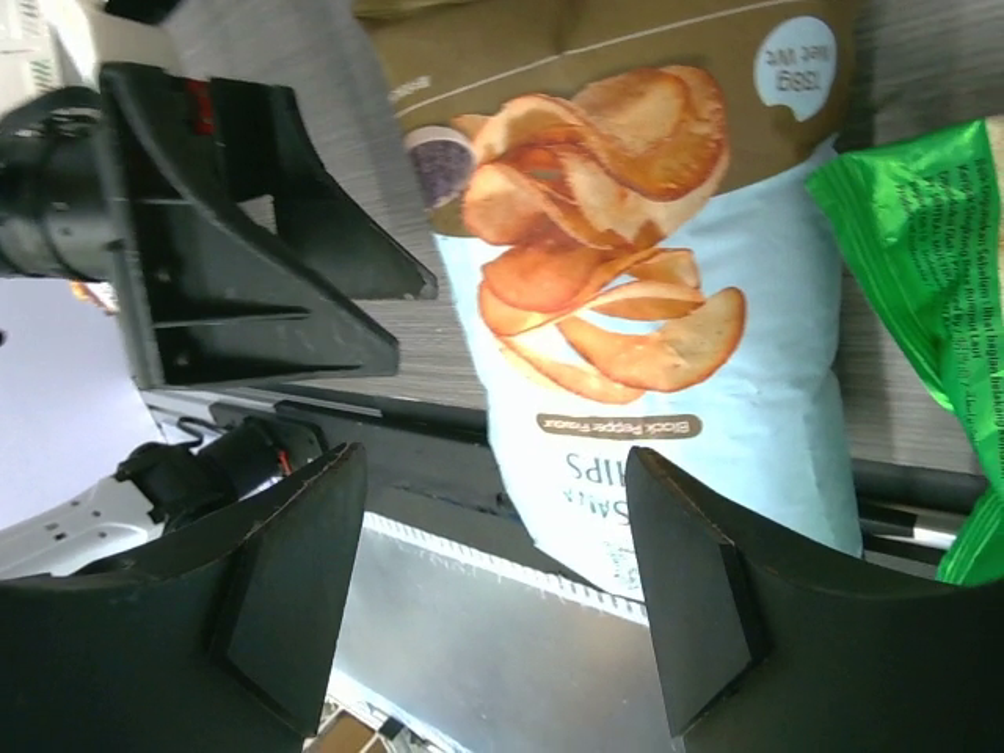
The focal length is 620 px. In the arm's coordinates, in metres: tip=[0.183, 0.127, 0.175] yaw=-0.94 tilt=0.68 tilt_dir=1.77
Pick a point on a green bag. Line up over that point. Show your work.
Green bag: pixel (912, 207)
Spot straight below the gripper: (629, 330)
Error right in the image ≈ 0.060 m
Error up in the image ≈ 0.044 m
Image right, in the arm's axes = (cos(yaw), sin(yaw)) = (cos(-0.94), sin(-0.94)) = (0.590, -0.808)
Image up, in the arm's axes = (-sin(yaw), cos(yaw)) = (0.808, 0.590)
Move = error right × image right + error up × image up = 0.060 × (0.590, -0.808) + 0.044 × (0.808, 0.590) = (0.071, -0.023) m
New position = tip + move = (0.183, 0.127) + (0.071, -0.023) = (0.254, 0.104) m
Length of the move = √(0.071² + (-0.023)²) = 0.075 m
Lined up before moving (within 0.02 m)? 0.075 ≥ 0.02, so no
